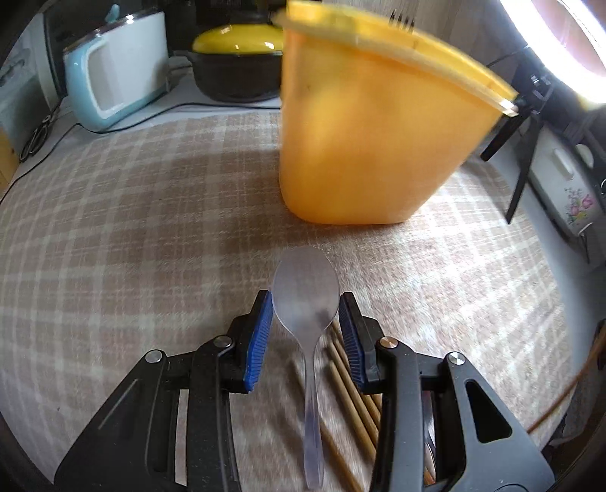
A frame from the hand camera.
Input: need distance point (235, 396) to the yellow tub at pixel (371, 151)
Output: 15.2 cm
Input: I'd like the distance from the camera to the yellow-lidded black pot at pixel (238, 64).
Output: 19.5 cm
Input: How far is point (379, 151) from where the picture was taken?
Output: 10.7 cm
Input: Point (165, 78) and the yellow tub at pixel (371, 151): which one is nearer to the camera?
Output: the yellow tub at pixel (371, 151)
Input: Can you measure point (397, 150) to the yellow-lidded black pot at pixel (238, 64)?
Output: 20.7 cm
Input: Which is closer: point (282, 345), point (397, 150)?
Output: point (397, 150)
